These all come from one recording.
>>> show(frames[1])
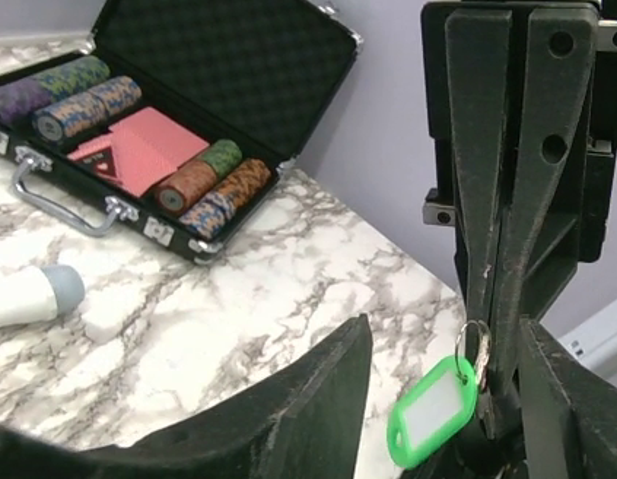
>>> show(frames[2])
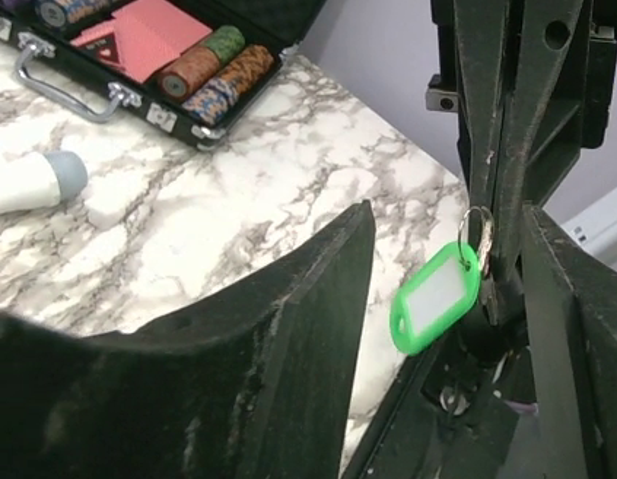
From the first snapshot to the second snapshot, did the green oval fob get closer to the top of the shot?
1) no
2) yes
2
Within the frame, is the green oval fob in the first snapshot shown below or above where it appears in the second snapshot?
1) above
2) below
2
